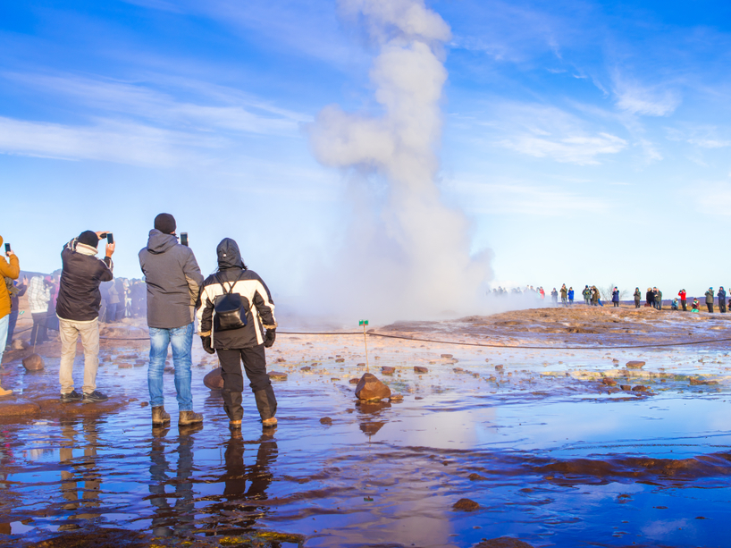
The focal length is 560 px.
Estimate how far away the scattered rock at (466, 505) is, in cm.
371.7
